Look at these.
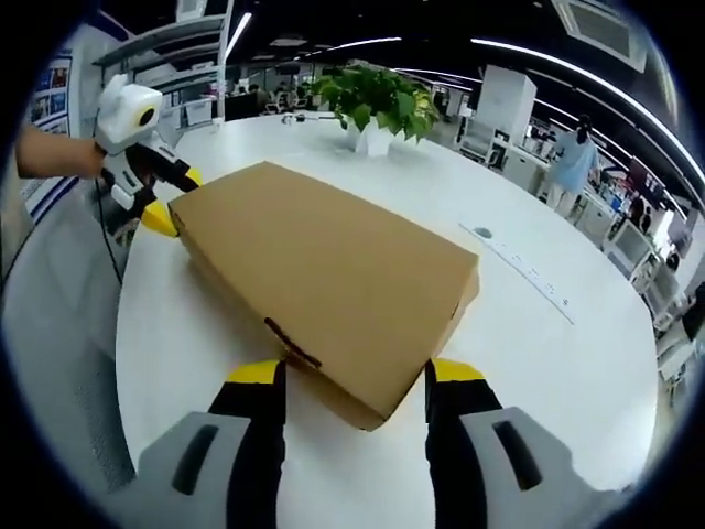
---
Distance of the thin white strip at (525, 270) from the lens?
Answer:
approx. 32.6 centimeters
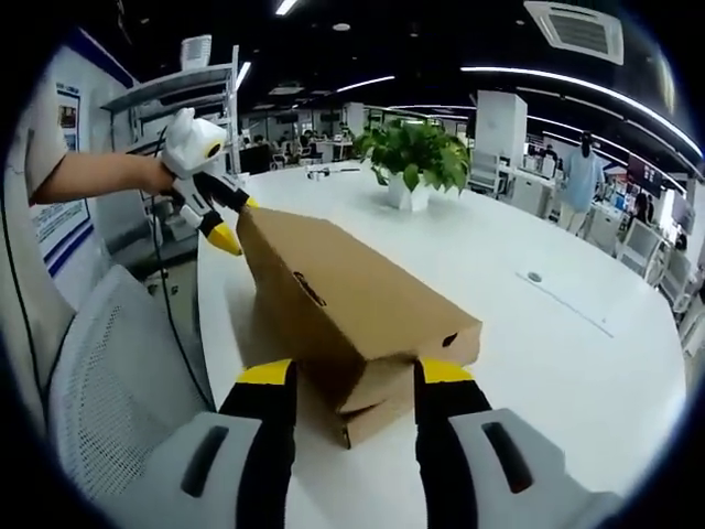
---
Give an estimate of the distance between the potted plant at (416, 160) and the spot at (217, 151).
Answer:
approx. 52.9 centimeters
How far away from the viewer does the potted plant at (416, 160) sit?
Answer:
approx. 60.1 centimeters
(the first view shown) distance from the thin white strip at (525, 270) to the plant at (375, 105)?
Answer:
approx. 53.9 centimeters
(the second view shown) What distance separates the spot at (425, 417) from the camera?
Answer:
approx. 6.9 centimeters
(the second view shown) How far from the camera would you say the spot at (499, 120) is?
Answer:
approx. 378.5 centimeters
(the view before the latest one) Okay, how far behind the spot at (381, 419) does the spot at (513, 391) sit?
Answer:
approx. 8.3 centimeters
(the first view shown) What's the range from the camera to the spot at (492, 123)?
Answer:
approx. 383.4 centimeters
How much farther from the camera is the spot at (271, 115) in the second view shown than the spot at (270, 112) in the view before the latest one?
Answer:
117.9 centimeters
